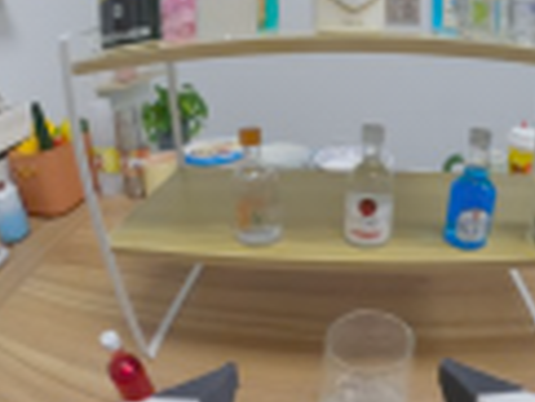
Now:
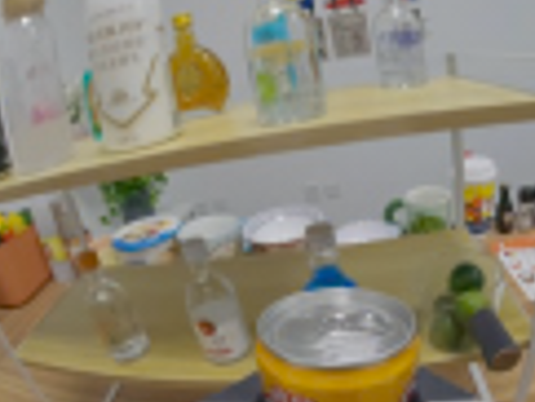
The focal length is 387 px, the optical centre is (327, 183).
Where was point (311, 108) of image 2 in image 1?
[504, 35]
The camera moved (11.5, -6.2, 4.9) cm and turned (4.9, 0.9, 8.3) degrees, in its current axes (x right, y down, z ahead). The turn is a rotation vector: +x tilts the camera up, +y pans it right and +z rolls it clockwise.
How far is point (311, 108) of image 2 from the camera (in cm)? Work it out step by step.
Match in image 1: (504, 35)
Lens distortion: too large to triangulate
Depth by eye: about 20.3 cm
